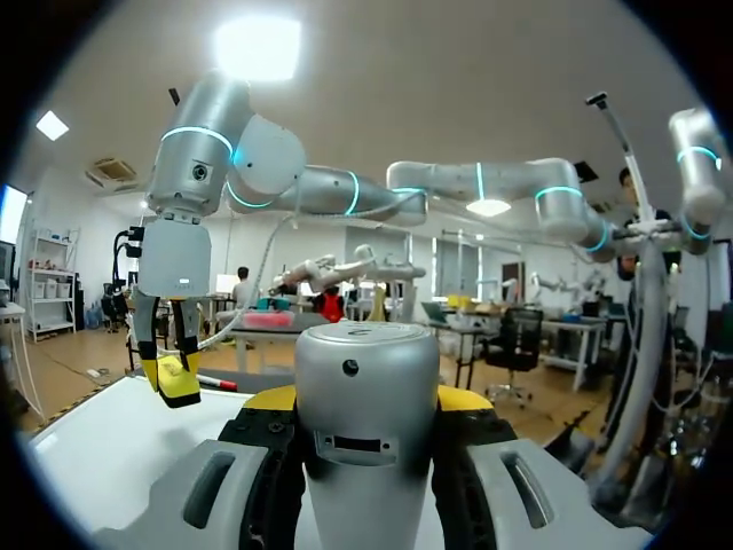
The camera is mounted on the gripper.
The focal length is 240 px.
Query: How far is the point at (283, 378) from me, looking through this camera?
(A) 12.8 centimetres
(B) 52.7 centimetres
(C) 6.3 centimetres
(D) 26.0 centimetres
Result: (B)
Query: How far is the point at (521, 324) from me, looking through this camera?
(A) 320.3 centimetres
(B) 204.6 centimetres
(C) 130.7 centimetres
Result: (B)
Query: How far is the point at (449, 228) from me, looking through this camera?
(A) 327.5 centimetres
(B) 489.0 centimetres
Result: (B)
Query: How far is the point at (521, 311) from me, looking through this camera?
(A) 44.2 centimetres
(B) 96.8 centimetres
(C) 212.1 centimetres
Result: (C)
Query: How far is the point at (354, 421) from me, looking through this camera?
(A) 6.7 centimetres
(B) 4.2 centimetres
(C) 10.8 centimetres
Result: (A)
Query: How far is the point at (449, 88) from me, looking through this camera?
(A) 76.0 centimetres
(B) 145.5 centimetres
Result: (B)
